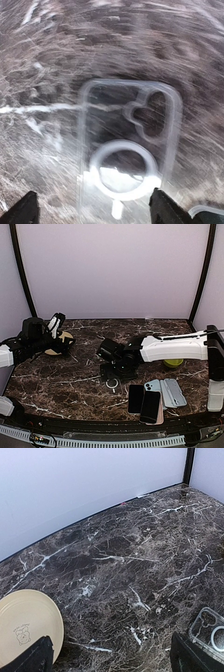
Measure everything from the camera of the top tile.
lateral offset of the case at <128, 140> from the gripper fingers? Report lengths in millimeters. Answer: 27 mm to the right.
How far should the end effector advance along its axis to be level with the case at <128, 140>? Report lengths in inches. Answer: 2.0 in.
